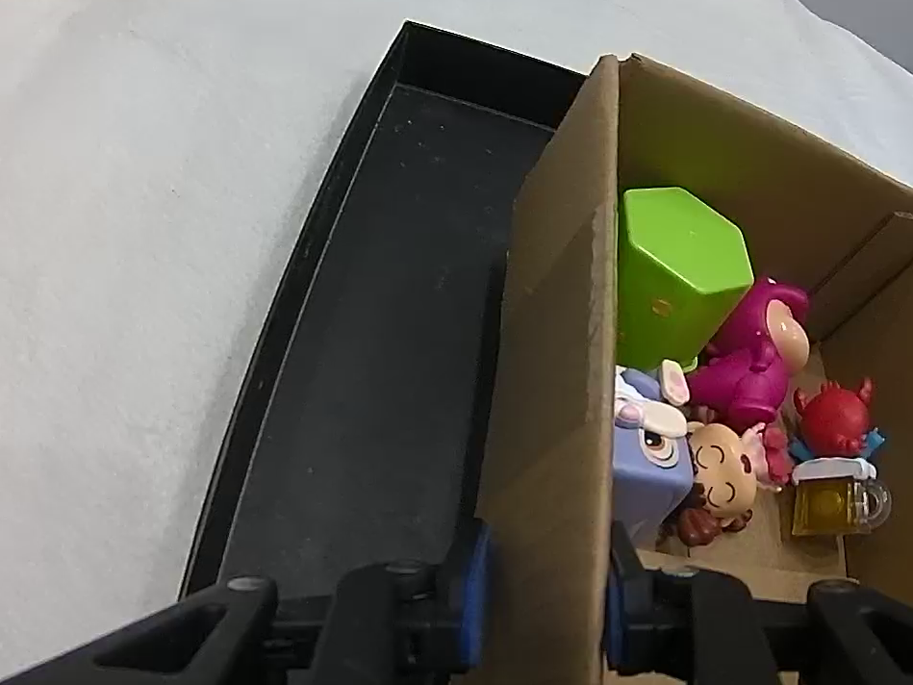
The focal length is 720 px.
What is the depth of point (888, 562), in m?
0.23
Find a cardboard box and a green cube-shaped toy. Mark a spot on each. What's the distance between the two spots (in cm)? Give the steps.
Cardboard box: pixel (902, 313), depth ~ 25.5 cm
Green cube-shaped toy: pixel (684, 265), depth ~ 21.5 cm
Difference in the image plane ~ 9.7 cm
Depth difference = 25.5 - 21.5 = 4.0 cm
Total distance = sqrt(difference in the image plane**2 + depth difference**2) = sqrt(9.7**2 + 4.0**2) = 10.5 cm
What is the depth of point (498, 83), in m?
0.31
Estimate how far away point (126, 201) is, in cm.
23.7
